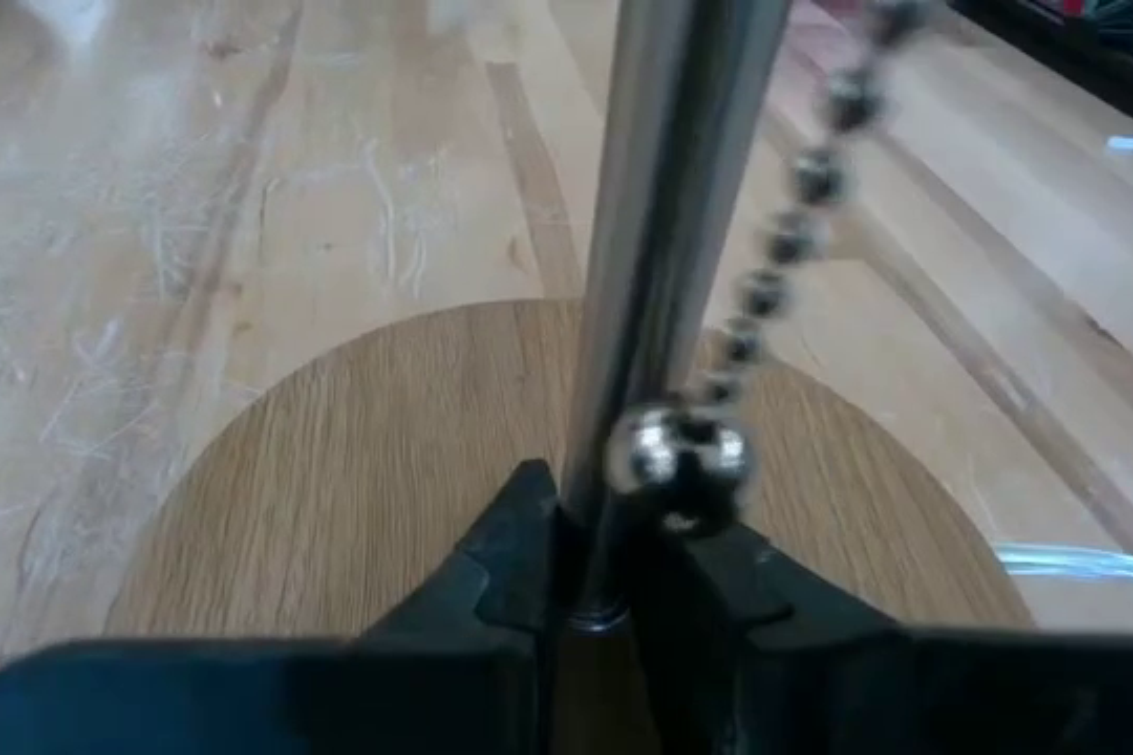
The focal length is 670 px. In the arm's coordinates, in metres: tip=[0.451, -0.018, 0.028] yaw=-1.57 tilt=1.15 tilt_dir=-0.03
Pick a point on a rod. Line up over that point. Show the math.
Rod: at (697, 45)
Where the gripper would land: (567, 606)
Offset right in the picture ≈ -0.002 m
Offset up in the picture ≈ -0.012 m (measured parallel to the ground, though from here the point appears above the landing spot)
Picture right, in the arm's axes = (cos(yaw), sin(yaw)) = (cos(-1.57), sin(-1.57)) = (0.001, -1.000)
Picture up, in the arm's axes = (-sin(yaw), cos(yaw)) = (1.000, 0.001)
Move = offset right · picture right + offset up · picture up = -0.002 · (0.001, -1.000) + (-0.012) · (1.000, 0.001) = (-0.012, 0.002) m
Goal = tip + move = (0.451, -0.018) + (-0.012, 0.002) = (0.439, -0.016) m
Length of the move = √((-0.012)² + 0.002²) = 0.012 m
Lined up already (within 0.02 m)? 0.012 < 0.02, so yes
